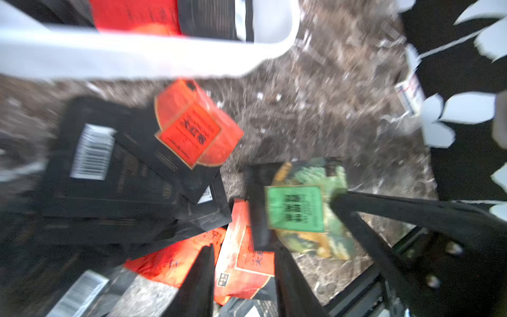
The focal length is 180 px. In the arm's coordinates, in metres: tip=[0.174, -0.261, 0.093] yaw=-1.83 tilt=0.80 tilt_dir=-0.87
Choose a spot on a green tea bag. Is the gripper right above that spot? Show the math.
Green tea bag: at (295, 208)
Going straight down, the gripper lands at: (211, 230)
Error right in the image ≈ 0.055 m
Error up in the image ≈ 0.017 m
Image right, in the arm's axes = (cos(yaw), sin(yaw)) = (cos(-1.83), sin(-1.83)) = (-0.256, -0.967)
Image up, in the arm's axes = (-sin(yaw), cos(yaw)) = (0.967, -0.256)
Move = error right × image right + error up × image up = 0.055 × (-0.256, -0.967) + 0.017 × (0.967, -0.256) = (0.002, -0.058) m
New position = tip + move = (0.174, -0.261) + (0.002, -0.058) = (0.176, -0.319) m
Length of the move = √(0.002² + (-0.058)²) = 0.058 m
Lined up (within 0.02 m)? 0.058 ≥ 0.02, so no
